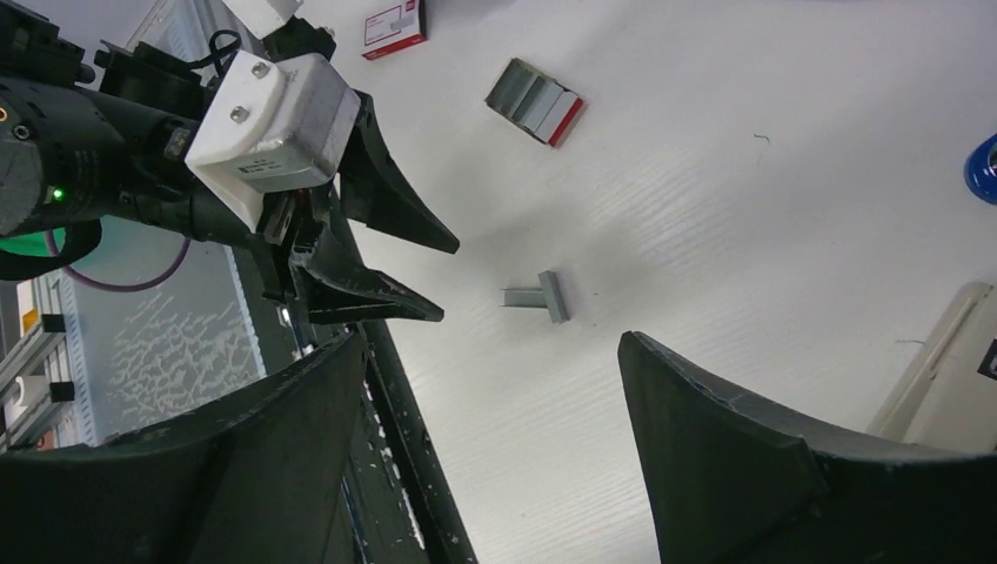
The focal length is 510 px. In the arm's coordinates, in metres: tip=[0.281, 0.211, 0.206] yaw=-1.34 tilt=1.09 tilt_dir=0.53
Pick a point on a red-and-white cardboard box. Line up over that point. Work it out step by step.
Red-and-white cardboard box: pixel (396, 26)
Where the gripper would land: (646, 345)
Offset right in the image: about -0.202 m
Offset up in the image: about 0.279 m
Image right, in the arm's axes = (cos(yaw), sin(yaw)) = (cos(-1.34), sin(-1.34)) = (0.229, -0.973)
Image up, in the arm's axes = (-sin(yaw), cos(yaw)) = (0.973, 0.229)
Move = offset right * image right + offset up * image up = -0.202 * (0.229, -0.973) + 0.279 * (0.973, 0.229) = (0.225, 0.260) m
New position = tip + move = (0.281, 0.211) + (0.225, 0.260) = (0.506, 0.471) m
Distance to move = sqrt(0.225^2 + 0.260^2) = 0.344 m
Lined up before moving (within 0.02 m)? 0.344 >= 0.02, so no
